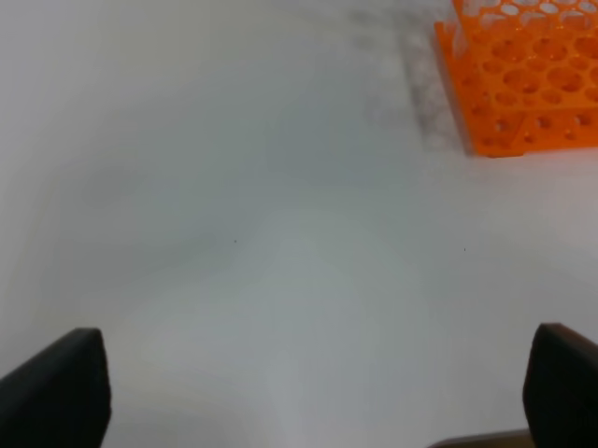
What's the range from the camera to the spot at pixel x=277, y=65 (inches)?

21.6

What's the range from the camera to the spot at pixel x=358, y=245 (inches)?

17.0

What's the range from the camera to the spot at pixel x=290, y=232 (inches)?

17.1

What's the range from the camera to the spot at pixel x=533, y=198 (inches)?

18.3

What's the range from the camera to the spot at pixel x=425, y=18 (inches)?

23.7

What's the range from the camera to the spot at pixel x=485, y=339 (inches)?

15.4

